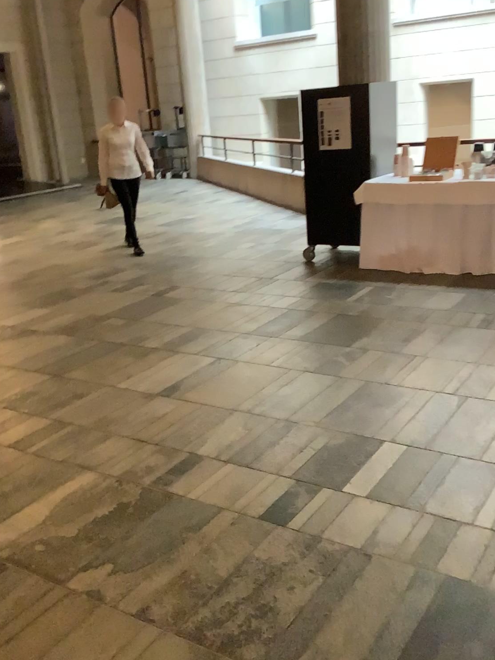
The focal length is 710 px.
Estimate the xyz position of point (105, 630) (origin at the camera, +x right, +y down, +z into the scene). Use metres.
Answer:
(-0.42, 0.88, 2.09)

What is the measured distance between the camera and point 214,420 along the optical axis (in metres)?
3.44

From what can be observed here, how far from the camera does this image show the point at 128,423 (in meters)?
3.48

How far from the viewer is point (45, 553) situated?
2.49 meters

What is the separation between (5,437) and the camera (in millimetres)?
3453

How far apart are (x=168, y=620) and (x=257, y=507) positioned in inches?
25.9

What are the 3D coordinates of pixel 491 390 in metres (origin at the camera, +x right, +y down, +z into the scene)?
(1.20, 0.30, 3.52)

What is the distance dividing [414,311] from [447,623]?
10.1ft

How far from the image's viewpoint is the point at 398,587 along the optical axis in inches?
85.9

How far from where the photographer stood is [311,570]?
2.29m

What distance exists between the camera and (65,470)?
3.07 metres

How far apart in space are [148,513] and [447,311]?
2.87m

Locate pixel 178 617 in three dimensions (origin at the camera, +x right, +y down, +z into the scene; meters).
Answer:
(-0.21, 0.85, 2.12)

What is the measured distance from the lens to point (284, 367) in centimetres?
404

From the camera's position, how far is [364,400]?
353 centimetres

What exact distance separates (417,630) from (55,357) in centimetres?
313

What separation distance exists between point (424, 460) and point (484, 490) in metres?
0.31
